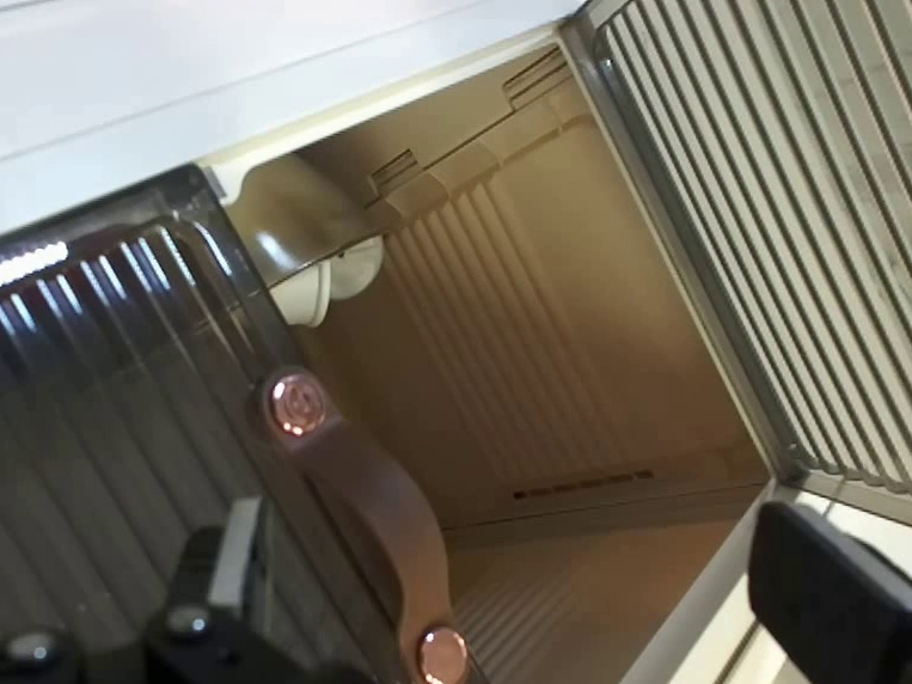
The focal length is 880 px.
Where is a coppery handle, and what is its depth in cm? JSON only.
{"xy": [328, 450], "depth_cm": 22.1}
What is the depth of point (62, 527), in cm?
19.1
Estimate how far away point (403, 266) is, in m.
0.508
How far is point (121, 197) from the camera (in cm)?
21.1
